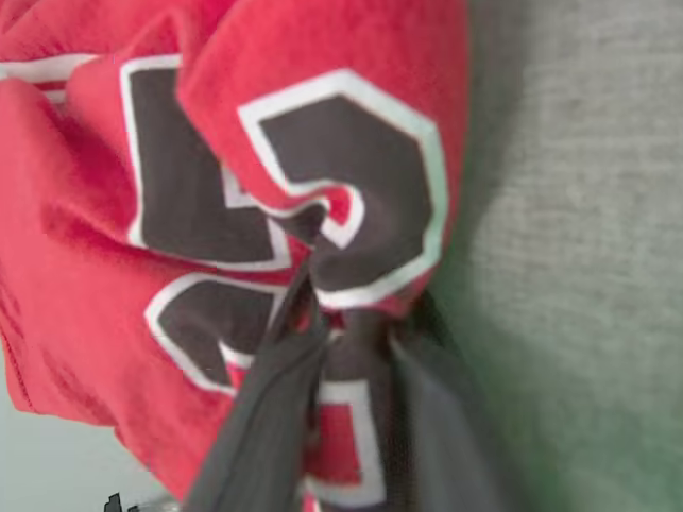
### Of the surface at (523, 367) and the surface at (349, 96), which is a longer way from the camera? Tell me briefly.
Probably the surface at (523, 367).

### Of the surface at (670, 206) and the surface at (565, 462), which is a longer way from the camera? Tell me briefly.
Probably the surface at (565, 462).

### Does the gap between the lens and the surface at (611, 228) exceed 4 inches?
no

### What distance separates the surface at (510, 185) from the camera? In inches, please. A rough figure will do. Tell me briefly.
Its depth is about 3 inches.

